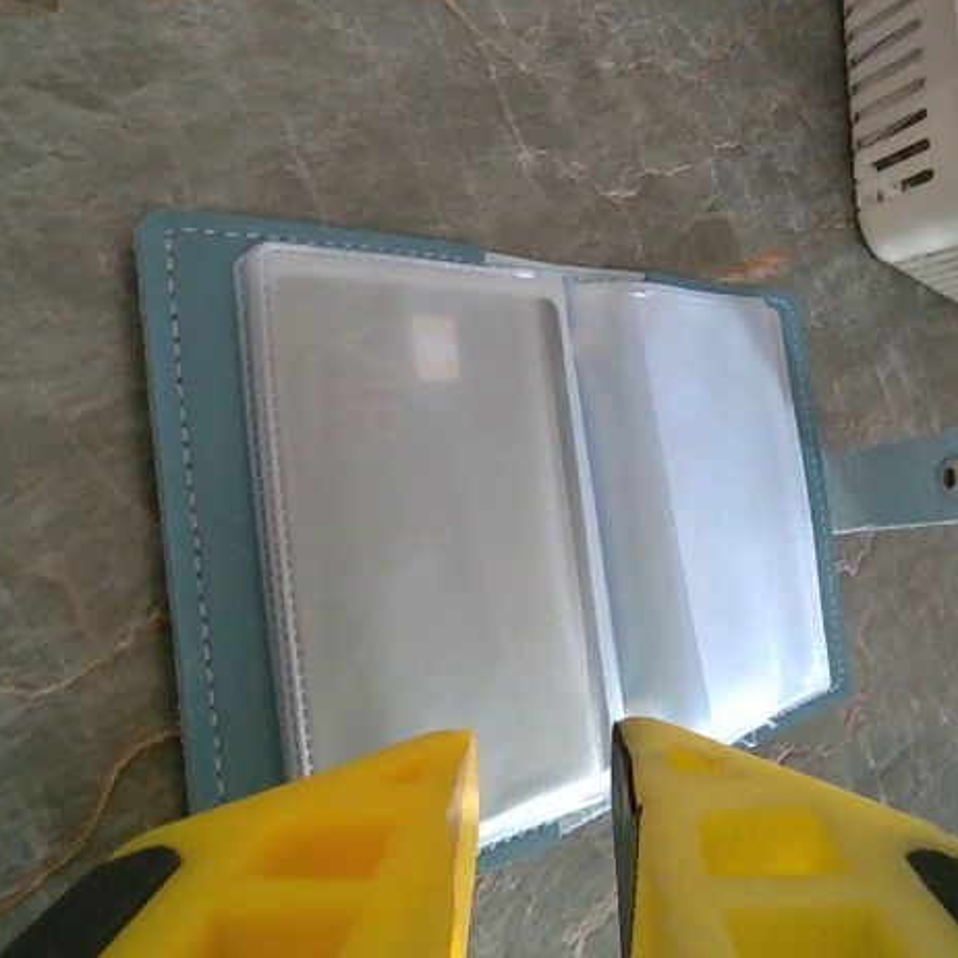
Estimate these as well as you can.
Q: lateral offset of the blue card holder at pixel (504,567) from the end effector's fingertips. Report lengths in millimetres. Tell me briefly. -> Probably 7 millimeters left.
remaining end effector advance to the blue card holder at pixel (504,567) in millimetres? Tell me briefly. -> Roughly 45 millimeters.
